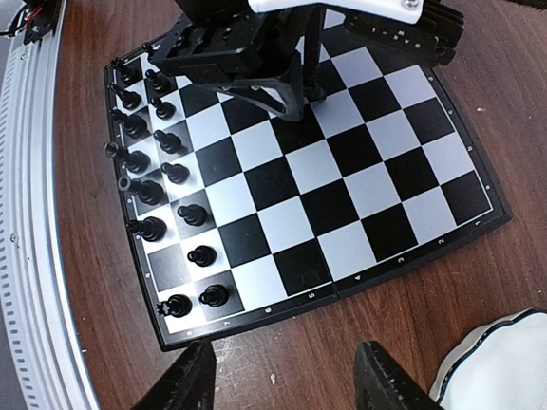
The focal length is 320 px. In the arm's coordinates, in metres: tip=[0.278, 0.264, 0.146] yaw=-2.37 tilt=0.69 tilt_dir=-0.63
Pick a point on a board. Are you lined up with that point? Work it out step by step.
Board: pixel (330, 204)
Spot straight below the gripper: (309, 313)
Error right in the image ≈ 0.016 m
Error up in the image ≈ 0.074 m
Image right, in the arm's axes = (cos(yaw), sin(yaw)) = (cos(-2.37), sin(-2.37)) = (-0.717, -0.697)
Image up, in the arm's axes = (-sin(yaw), cos(yaw)) = (0.697, -0.717)
Move = error right × image right + error up × image up = 0.016 × (-0.717, -0.697) + 0.074 × (0.697, -0.717) = (0.040, -0.064) m
Goal = tip + move = (0.278, 0.264) + (0.040, -0.064) = (0.318, 0.200) m
Distance to move = √(0.040² + (-0.064)²) = 0.075 m
Lined up (within 0.02 m)? 0.075 ≥ 0.02, so no
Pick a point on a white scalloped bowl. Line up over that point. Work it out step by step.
White scalloped bowl: pixel (514, 367)
Spot straight below the gripper: (309, 313)
Error right in the image ≈ 0.150 m
Error up in the image ≈ -0.058 m
Image right, in the arm's axes = (cos(yaw), sin(yaw)) = (cos(-2.37), sin(-2.37)) = (-0.717, -0.697)
Image up, in the arm's axes = (-sin(yaw), cos(yaw)) = (0.697, -0.717)
Move = error right × image right + error up × image up = 0.150 × (-0.717, -0.697) + (-0.058) × (0.697, -0.717) = (-0.148, -0.063) m
Goal = tip + move = (0.278, 0.264) + (-0.148, -0.063) = (0.130, 0.201) m
Distance to move = √((-0.148)² + (-0.063)²) = 0.161 m
Lined up before the move (within 0.02 m)? 0.161 ≥ 0.02, so no
